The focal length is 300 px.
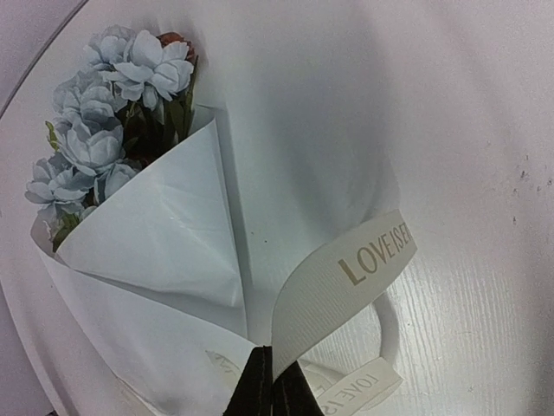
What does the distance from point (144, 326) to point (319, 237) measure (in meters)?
0.169

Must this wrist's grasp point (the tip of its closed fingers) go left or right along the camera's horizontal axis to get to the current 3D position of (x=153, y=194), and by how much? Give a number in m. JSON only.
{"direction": "left", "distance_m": 0.084}

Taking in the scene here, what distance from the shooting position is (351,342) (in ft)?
0.726

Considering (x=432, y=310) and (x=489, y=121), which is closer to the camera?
(x=489, y=121)

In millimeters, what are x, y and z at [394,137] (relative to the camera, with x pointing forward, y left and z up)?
(194, -87, 50)

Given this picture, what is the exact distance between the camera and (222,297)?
0.228 m

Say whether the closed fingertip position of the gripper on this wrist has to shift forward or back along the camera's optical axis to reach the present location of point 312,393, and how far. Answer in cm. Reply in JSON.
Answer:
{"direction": "back", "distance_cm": 2.7}

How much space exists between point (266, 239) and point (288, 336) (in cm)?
15.0

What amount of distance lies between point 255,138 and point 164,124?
0.088 m

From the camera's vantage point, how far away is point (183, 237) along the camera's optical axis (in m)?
0.211

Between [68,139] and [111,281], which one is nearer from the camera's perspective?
[68,139]

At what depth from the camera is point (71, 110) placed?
0.193 meters

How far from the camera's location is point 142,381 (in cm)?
26.7

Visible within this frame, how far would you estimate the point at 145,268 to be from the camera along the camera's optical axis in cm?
22.1

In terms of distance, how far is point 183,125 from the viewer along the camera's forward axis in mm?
247

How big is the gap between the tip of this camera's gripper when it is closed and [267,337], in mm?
166

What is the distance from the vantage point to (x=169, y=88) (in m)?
0.212

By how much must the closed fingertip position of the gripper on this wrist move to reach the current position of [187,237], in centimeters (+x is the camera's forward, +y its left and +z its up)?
(11.8, 6.3, 3.0)

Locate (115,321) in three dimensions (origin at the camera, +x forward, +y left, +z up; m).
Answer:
(0.241, 0.146, -0.106)

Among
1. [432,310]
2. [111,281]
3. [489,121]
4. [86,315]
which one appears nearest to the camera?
[489,121]

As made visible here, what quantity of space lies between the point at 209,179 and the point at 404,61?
16.7cm

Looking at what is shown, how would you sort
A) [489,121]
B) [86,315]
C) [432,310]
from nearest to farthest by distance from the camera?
[489,121], [432,310], [86,315]

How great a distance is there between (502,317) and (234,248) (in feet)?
0.730

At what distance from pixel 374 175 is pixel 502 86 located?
0.404 ft

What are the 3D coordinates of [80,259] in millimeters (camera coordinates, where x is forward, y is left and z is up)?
(228, 171, -46)

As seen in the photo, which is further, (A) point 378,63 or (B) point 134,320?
(B) point 134,320

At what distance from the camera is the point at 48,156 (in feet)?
1.147
